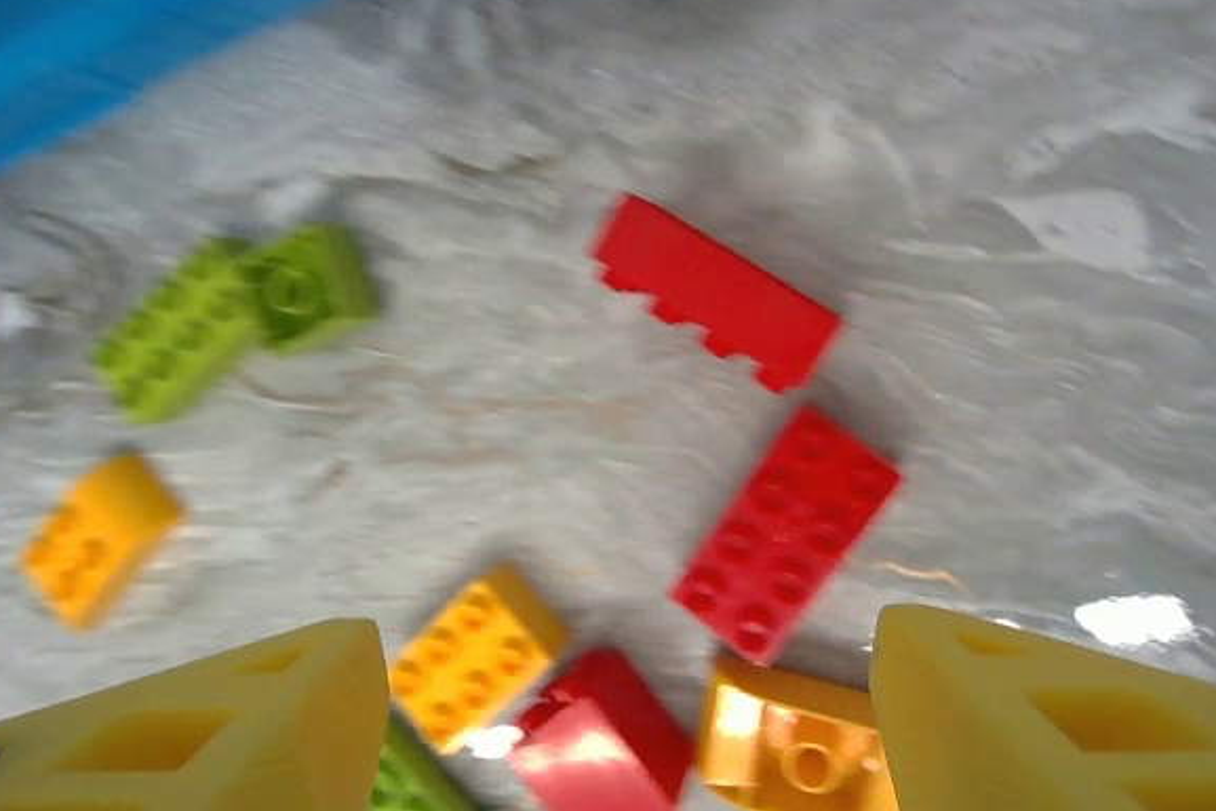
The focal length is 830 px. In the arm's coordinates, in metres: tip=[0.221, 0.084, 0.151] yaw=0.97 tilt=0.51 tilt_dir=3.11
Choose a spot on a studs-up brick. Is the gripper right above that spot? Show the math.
Studs-up brick: pixel (818, 487)
Where the gripper would land: (763, 467)
Error right in the image ≈ 0.014 m
Error up in the image ≈ -0.005 m
Image right, in the arm's axes = (cos(yaw), sin(yaw)) = (cos(0.97), sin(0.97)) = (0.565, 0.825)
Image up, in the arm's axes = (-sin(yaw), cos(yaw)) = (-0.825, 0.565)
Move = error right × image right + error up × image up = 0.014 × (0.565, 0.825) + (-0.005) × (-0.825, 0.565) = (0.012, 0.009) m
Goal = tip + move = (0.221, 0.084) + (0.012, 0.009) = (0.233, 0.093) m
Length of the move = √(0.012² + 0.009²) = 0.015 m
Lined up (within 0.02 m)? 0.015 < 0.02, so yes
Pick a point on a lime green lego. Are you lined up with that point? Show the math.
Lime green lego: pixel (312, 287)
Where the gripper would land: (763, 467)
Error right in the image ≈ -0.134 m
Error up in the image ≈ 0.051 m
Image right, in the arm's axes = (cos(yaw), sin(yaw)) = (cos(0.97), sin(0.97)) = (0.565, 0.825)
Image up, in the arm's axes = (-sin(yaw), cos(yaw)) = (-0.825, 0.565)
Move = error right × image right + error up × image up = -0.134 × (0.565, 0.825) + 0.051 × (-0.825, 0.565) = (-0.118, -0.082) m
Goal = tip + move = (0.221, 0.084) + (-0.118, -0.082) = (0.103, 0.002) m
Length of the move = √((-0.118)² + (-0.082)²) = 0.144 m
Lined up (within 0.02 m)? 0.144 ≥ 0.02, so no
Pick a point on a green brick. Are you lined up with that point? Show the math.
Green brick: pixel (190, 327)
Where the gripper would land: (763, 467)
Error right in the image ≈ -0.180 m
Error up in the image ≈ 0.040 m
Image right, in the arm's axes = (cos(yaw), sin(yaw)) = (cos(0.97), sin(0.97)) = (0.565, 0.825)
Image up, in the arm's axes = (-sin(yaw), cos(yaw)) = (-0.825, 0.565)
Move = error right × image right + error up × image up = -0.180 × (0.565, 0.825) + 0.040 × (-0.825, 0.565) = (-0.135, -0.126) m
Goal = tip + move = (0.221, 0.084) + (-0.135, -0.126) = (0.086, -0.042) m
Length of the move = √((-0.135)² + (-0.126)²) = 0.185 m
Lined up (within 0.02 m)? 0.185 ≥ 0.02, so no
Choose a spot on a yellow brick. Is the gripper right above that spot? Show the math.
Yellow brick: pixel (112, 519)
Where the gripper would land: (763, 467)
Error right in the image ≈ -0.219 m
Error up in the image ≈ -0.025 m
Image right, in the arm's axes = (cos(yaw), sin(yaw)) = (cos(0.97), sin(0.97)) = (0.565, 0.825)
Image up, in the arm's axes = (-sin(yaw), cos(yaw)) = (-0.825, 0.565)
Move = error right × image right + error up × image up = -0.219 × (0.565, 0.825) + (-0.025) × (-0.825, 0.565) = (-0.103, -0.195) m
Goal = tip + move = (0.221, 0.084) + (-0.103, -0.195) = (0.118, -0.111) m
Length of the move = √((-0.103)² + (-0.195)²) = 0.221 m
Lined up (within 0.02 m)? 0.221 ≥ 0.02, so no
